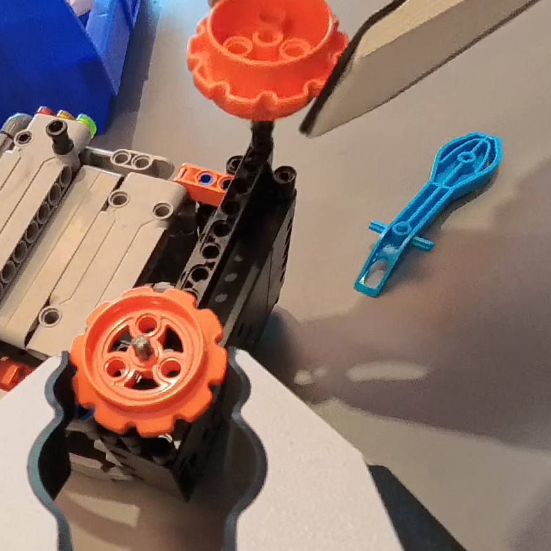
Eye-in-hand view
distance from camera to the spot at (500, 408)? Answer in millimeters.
213 millimeters

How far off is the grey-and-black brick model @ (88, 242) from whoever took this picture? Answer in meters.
0.165 meters

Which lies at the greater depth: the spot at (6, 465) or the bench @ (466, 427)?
The bench @ (466, 427)

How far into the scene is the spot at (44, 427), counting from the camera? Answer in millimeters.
90 millimeters

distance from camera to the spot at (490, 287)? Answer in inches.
9.8 inches

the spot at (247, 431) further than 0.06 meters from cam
Yes

